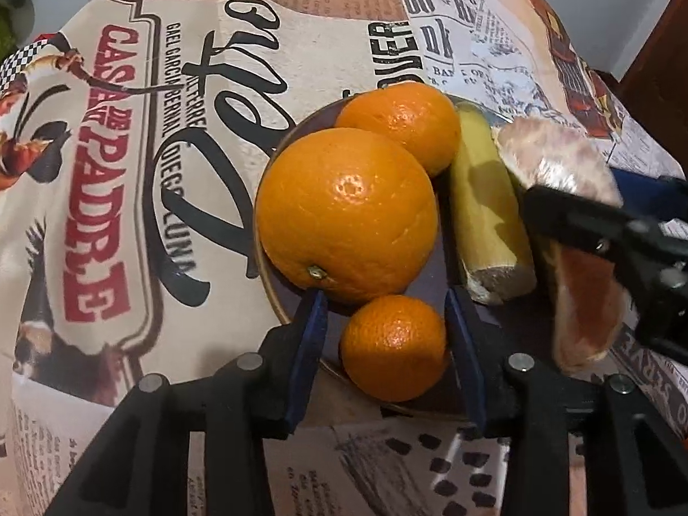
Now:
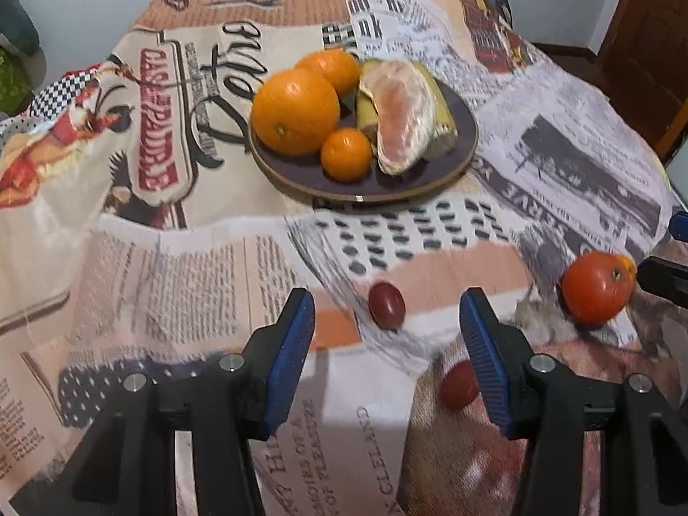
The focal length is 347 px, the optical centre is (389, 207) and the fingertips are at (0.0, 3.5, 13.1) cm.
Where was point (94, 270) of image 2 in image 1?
[26, 485]
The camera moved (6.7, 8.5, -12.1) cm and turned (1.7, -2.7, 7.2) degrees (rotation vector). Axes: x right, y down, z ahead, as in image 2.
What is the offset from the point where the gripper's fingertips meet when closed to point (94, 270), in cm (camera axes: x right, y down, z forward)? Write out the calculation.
In image 1: (26, 485)
Lens distortion: too large to triangulate
Depth: about 16.4 cm
Right of the camera: about -19.4 cm
Down from the camera: about 4.1 cm
From the fingertips = (right, down, depth) - fingertips = (-19.4, 4.1, 16.4) - (0.0, 3.5, 13.1) = (-19.4, 0.6, 3.3) cm
Is that point where the fingertips would close? no
